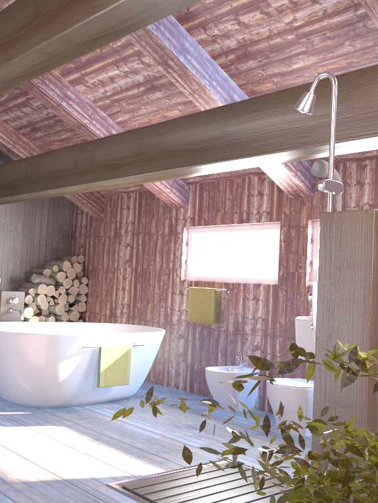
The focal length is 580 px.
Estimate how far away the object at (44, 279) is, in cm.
739.8
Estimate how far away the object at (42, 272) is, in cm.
760.8
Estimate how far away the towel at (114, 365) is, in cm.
508.1
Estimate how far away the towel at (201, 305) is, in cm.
592.7
